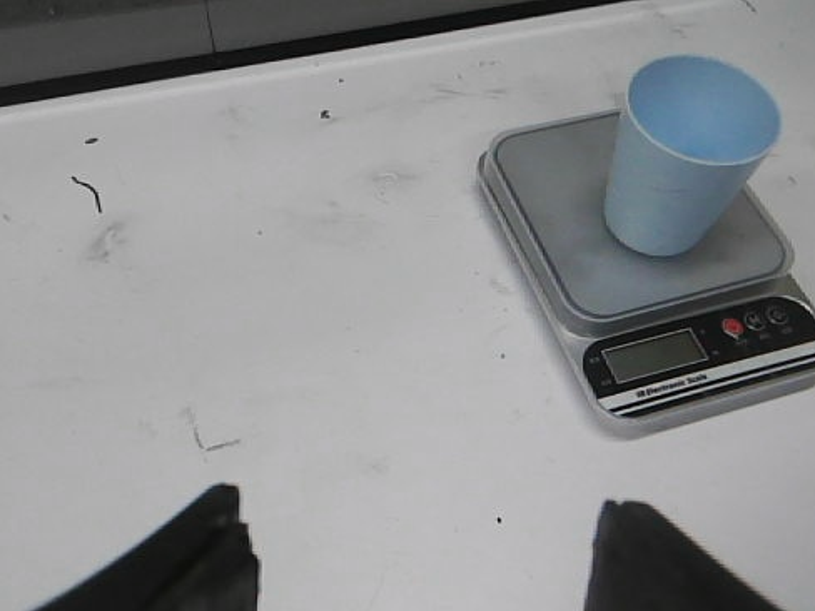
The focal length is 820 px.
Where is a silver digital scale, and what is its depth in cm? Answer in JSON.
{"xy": [708, 331], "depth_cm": 44.6}
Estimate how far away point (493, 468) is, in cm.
41.6
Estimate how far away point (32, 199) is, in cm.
48.8
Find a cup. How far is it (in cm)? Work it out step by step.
Pixel: (697, 122)
Opposite edges: (620, 112), (736, 194)
Apparent size = sqrt((736 - 620)^2 + (194 - 112)^2) = 142 px
Real size ≈ 7.0 cm
Depth = focal length * real size / apparent size = 820 * 7.0 / 142 = 40.4 cm
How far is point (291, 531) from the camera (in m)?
0.39
